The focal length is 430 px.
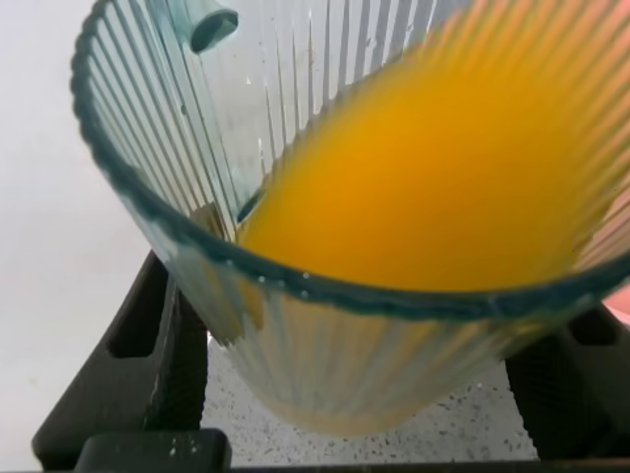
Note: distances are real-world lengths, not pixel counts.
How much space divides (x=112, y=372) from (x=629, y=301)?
14.9cm

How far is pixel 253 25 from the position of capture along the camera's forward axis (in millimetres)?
104

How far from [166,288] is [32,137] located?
0.206 m

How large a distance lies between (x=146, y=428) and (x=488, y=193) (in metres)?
0.086

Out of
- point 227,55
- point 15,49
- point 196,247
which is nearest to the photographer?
point 196,247

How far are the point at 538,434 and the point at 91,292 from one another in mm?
282

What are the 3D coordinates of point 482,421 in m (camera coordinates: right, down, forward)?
(0.082, 0.090, 0.206)

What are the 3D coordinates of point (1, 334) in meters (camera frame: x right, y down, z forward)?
(-0.196, 0.061, 0.262)

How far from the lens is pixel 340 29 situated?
112 millimetres

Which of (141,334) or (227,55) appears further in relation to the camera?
(227,55)

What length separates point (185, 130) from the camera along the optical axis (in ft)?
0.326

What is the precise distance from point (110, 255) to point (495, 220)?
0.850ft

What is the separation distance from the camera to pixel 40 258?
25.9 cm

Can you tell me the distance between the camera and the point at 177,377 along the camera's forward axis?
7.7 centimetres

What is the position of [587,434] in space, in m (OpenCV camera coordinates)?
(0.044, 0.032, 0.068)

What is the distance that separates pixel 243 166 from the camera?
128 millimetres

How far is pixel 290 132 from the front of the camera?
0.131m

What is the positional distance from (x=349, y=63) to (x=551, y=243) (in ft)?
0.233

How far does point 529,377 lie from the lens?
85mm

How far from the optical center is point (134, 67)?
78 mm

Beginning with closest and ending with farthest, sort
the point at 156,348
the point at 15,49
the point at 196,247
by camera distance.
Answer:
the point at 196,247 < the point at 156,348 < the point at 15,49

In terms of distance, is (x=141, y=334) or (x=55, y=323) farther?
(x=55, y=323)

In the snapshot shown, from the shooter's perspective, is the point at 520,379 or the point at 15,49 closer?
the point at 520,379
